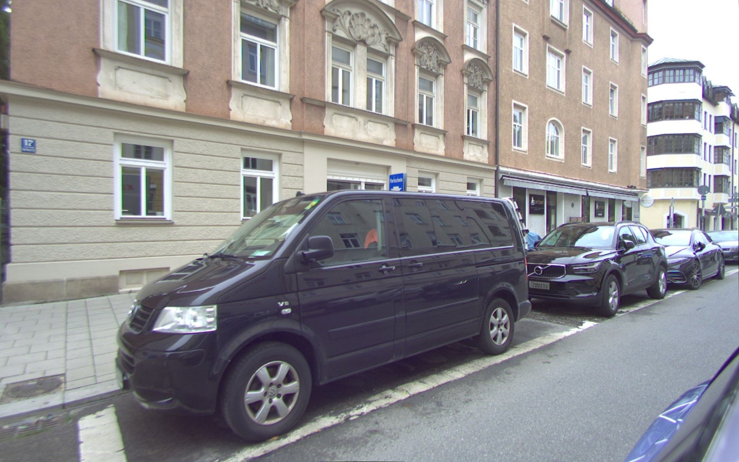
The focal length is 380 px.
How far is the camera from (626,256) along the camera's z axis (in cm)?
694

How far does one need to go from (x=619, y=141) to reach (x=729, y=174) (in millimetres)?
29877

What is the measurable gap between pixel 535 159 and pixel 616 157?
1022 cm

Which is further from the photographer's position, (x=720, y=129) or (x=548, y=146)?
(x=720, y=129)

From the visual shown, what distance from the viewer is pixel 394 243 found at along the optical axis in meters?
3.64

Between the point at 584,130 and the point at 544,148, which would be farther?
the point at 584,130

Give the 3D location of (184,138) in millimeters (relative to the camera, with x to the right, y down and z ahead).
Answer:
(-4079, -1940, 8684)

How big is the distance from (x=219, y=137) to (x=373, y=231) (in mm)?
6561

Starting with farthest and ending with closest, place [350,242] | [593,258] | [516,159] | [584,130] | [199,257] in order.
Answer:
[584,130] > [516,159] > [593,258] > [350,242] > [199,257]

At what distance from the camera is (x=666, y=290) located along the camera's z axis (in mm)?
8254

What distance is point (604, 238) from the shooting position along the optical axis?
899cm

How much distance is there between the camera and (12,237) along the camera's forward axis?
691 centimetres

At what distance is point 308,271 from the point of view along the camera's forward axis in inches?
190

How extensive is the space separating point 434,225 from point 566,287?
380 centimetres

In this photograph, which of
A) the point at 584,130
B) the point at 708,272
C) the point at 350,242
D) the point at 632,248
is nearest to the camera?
the point at 350,242

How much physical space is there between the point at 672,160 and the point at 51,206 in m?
47.0

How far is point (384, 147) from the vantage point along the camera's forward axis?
12018 millimetres

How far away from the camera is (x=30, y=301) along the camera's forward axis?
274 inches

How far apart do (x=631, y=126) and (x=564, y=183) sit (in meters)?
10.5

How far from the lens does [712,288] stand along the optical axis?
921 cm

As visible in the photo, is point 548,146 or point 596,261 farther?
point 548,146

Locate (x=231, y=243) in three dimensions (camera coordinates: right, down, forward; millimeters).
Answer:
(-1418, 171, 4081)

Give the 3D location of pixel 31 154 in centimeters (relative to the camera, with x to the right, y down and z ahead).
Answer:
(-614, -127, 704)
